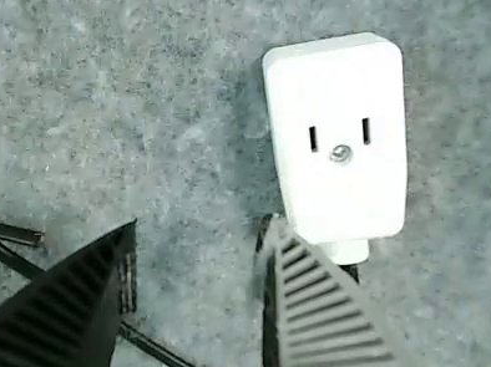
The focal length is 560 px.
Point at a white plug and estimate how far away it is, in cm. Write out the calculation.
Position in the image: (335, 88)
Edges: (276, 158), (405, 142)
Apparent span = √((405 - 276)² + (158 - 142)²) = 130 px
Real span ≈ 2.9 cm
Depth = focal length × real span / apparent span = 560 × 2.9 / 130 = 12.5 cm
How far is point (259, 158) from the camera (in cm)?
15.3
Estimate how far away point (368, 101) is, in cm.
12.6
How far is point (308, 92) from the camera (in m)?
0.127
